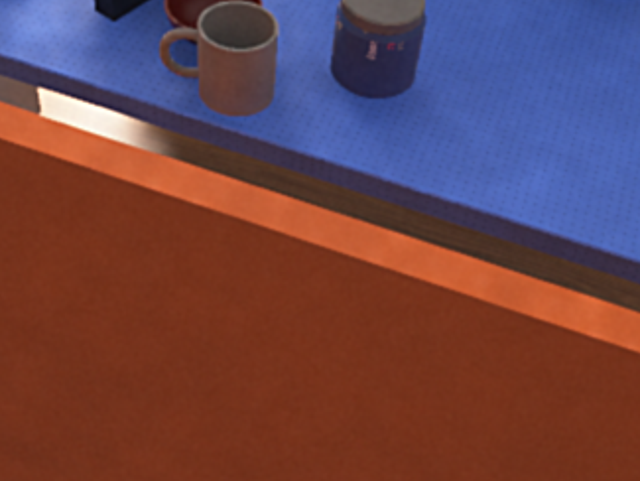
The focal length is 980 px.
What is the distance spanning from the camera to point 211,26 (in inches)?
36.79

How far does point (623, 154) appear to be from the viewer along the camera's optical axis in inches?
37.62

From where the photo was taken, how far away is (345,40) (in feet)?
3.065

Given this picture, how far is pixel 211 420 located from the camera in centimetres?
56.1

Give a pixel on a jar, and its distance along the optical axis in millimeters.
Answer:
(379, 36), 915 millimeters

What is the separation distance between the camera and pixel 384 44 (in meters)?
0.917

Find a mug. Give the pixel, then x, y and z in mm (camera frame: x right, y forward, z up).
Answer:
(227, 69), at (-84, 900, 156)
